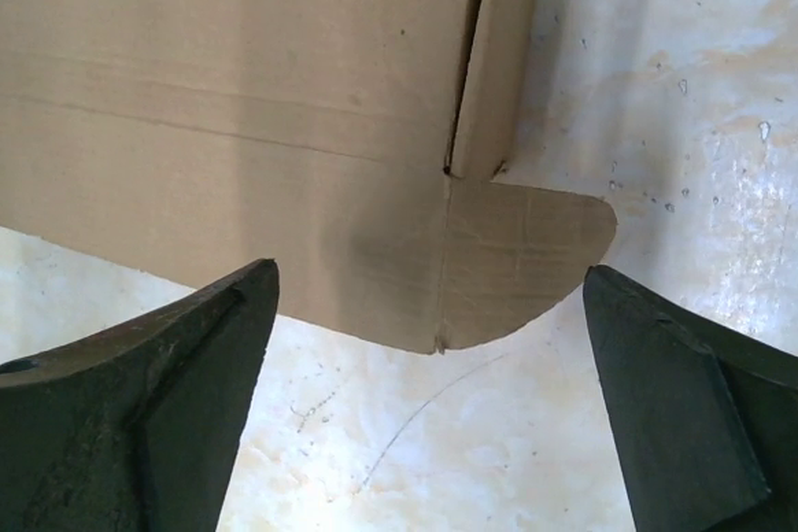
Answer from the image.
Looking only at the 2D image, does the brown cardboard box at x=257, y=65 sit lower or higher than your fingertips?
higher
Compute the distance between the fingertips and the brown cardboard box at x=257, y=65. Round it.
8 cm
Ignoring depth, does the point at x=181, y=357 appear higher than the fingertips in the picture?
no
